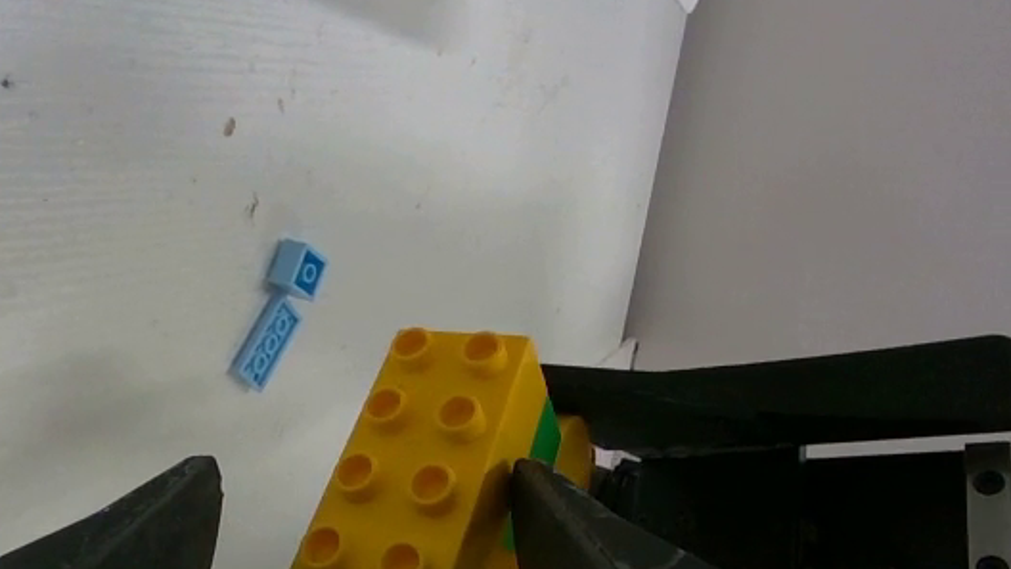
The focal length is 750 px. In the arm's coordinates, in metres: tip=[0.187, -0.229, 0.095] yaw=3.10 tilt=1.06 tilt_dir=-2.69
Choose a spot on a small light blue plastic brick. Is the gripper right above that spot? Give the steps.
Small light blue plastic brick: at (253, 366)
Spot straight below the gripper: (374, 473)
Gap right in the image ~ 0.066 m, ignoring height (the point only appears left of the landing spot because of the viewpoint)
Gap up in the image ~ -0.025 m, ignoring height (the point only appears above the landing spot because of the viewpoint)
Image right, in the arm's axes = (cos(yaw), sin(yaw)) = (cos(3.10), sin(3.10)) = (-0.999, 0.042)
Image up, in the arm's axes = (-sin(yaw), cos(yaw)) = (-0.042, -0.999)
Move = gap right * image right + gap up * image up = 0.066 * (-0.999, 0.042) + (-0.025) * (-0.042, -0.999) = (-0.065, 0.028) m
Goal = tip + move = (0.187, -0.229) + (-0.065, 0.028) = (0.122, -0.201) m
Length of the move = sqrt((-0.065)**2 + 0.028**2) = 0.071 m
Lined up (within 0.02 m)? 0.071 >= 0.02, so no
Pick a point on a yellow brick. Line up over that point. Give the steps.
Yellow brick: at (397, 545)
Spot straight below the gripper: (374, 473)
Gap right in the image ~ -0.017 m, ignoring height (the point only appears right of the landing spot because of the viewpoint)
Gap up in the image ~ 0.000 m
Image right, in the arm's axes = (cos(yaw), sin(yaw)) = (cos(3.10), sin(3.10)) = (-0.999, 0.042)
Image up, in the arm's axes = (-sin(yaw), cos(yaw)) = (-0.042, -0.999)
Move = gap right * image right + gap up * image up = -0.017 * (-0.999, 0.042) + 0.000 * (-0.042, -0.999) = (0.017, -0.001) m
Goal = tip + move = (0.187, -0.229) + (0.017, -0.001) = (0.204, -0.230) m
Length of the move = sqrt(0.017**2 + (-0.001)**2) = 0.017 m
Lined up to begin with (within 0.02 m)? 0.017 < 0.02, so yes
